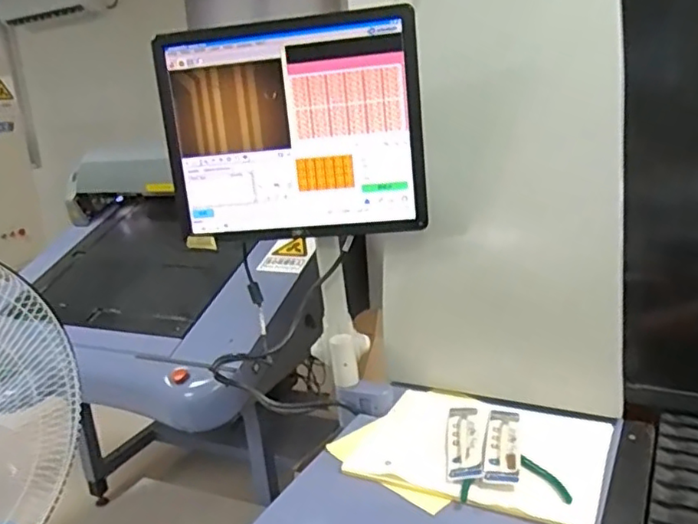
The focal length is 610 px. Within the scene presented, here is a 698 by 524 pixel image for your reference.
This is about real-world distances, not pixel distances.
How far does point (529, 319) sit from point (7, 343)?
0.755m

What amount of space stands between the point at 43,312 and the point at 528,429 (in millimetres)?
697

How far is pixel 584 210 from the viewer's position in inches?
34.37

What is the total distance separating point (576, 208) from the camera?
2.883 feet

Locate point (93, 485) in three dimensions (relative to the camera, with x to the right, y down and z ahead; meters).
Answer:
(-0.935, 0.816, 2.209)

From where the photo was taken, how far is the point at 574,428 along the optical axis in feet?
2.788

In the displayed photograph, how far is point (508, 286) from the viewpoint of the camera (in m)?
0.944

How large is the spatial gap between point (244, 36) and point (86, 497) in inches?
76.90

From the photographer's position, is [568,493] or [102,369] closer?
[568,493]

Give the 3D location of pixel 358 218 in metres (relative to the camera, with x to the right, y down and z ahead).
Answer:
(0.013, -0.063, 0.876)

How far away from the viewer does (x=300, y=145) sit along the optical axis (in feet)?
2.827

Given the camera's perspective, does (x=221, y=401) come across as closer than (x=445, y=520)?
No

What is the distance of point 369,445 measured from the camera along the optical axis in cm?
84.2

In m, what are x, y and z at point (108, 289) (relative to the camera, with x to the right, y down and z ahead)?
(-0.801, 0.093, 2.013)

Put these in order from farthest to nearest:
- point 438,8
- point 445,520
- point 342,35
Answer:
point 438,8, point 342,35, point 445,520

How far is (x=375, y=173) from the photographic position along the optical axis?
857mm

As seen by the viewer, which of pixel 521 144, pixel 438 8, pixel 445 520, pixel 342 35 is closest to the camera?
pixel 445 520

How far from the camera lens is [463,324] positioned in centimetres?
98.0

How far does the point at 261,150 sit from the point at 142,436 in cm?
191.3

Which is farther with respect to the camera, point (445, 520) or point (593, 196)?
point (593, 196)

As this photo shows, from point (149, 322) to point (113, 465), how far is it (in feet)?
3.058

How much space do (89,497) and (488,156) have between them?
78.46 inches

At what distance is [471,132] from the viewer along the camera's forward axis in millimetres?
938
